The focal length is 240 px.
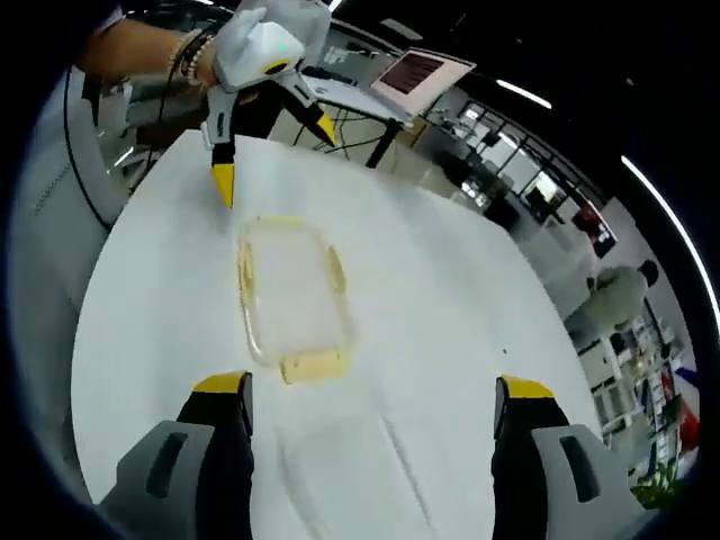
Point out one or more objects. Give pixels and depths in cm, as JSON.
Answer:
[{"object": "container", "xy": [290, 298], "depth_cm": 23.5}, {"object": "laptop", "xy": [416, 74], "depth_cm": 49.2}]

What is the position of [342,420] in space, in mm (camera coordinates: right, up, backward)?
(-24, -129, -181)

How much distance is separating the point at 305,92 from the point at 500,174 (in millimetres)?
5828

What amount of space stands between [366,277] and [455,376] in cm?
17.7

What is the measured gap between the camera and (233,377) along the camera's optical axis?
0.09 m

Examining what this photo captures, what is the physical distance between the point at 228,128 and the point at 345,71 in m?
5.68

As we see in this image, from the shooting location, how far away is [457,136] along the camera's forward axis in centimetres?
470.4

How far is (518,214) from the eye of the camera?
3702 mm

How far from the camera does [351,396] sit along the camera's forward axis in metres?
0.20

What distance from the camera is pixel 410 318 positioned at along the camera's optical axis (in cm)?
30.3

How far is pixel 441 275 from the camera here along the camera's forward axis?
16.11 inches

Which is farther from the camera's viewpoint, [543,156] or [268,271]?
[543,156]

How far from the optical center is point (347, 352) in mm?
229

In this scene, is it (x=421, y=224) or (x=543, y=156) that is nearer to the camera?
(x=421, y=224)

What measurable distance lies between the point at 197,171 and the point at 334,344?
32.8cm

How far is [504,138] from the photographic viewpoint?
14.358ft

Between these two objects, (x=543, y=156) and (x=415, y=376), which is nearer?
(x=415, y=376)

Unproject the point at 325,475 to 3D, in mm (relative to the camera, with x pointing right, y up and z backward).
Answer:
(-36, -164, -140)
